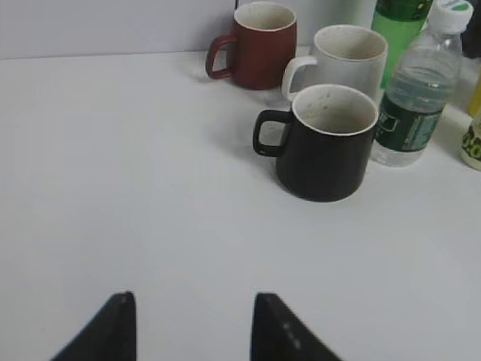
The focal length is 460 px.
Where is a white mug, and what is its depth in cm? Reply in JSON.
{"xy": [349, 63], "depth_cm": 51.0}
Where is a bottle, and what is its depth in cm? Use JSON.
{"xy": [423, 81], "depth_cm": 44.5}
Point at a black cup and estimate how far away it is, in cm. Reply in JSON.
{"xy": [322, 153], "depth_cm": 43.9}
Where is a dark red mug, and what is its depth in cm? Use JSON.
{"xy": [261, 42], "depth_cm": 56.8}
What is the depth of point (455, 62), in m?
0.44
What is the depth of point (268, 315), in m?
0.10
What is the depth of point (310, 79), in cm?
54.9
